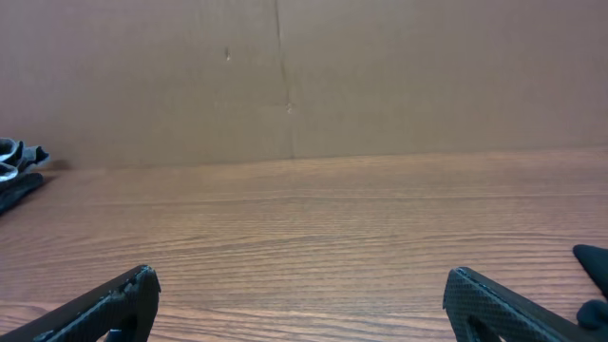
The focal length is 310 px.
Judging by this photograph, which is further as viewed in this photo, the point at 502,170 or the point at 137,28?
the point at 137,28

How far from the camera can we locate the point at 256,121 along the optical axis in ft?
2.03

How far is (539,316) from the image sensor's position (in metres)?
0.06

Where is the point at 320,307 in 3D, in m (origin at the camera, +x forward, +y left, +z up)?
(0.307, -0.019, -0.138)

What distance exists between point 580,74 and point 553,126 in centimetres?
9.4

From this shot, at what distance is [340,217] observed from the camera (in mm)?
445

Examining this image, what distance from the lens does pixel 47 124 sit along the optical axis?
2.212ft

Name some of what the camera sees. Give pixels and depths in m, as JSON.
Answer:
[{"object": "brown cardboard wall", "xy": [284, 77], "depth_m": 0.575}]

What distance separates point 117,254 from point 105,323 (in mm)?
411

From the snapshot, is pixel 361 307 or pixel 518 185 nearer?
pixel 361 307

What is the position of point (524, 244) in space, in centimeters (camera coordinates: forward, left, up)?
(35.5, -26.0, -8.7)

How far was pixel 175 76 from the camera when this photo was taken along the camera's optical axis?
59.6 cm

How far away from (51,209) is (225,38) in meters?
0.44

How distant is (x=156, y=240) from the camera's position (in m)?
0.44

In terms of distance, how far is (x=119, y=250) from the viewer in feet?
1.40

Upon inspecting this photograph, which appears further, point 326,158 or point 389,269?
point 326,158

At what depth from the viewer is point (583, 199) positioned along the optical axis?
1.379 ft

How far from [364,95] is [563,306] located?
41.4cm
